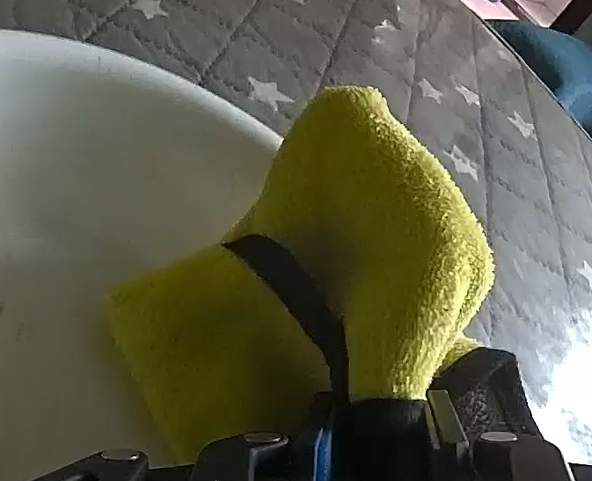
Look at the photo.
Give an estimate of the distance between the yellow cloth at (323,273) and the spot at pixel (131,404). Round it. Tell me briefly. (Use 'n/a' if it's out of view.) approx 6 centimetres
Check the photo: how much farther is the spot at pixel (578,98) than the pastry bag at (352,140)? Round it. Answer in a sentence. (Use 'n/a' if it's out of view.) n/a
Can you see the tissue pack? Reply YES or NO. NO
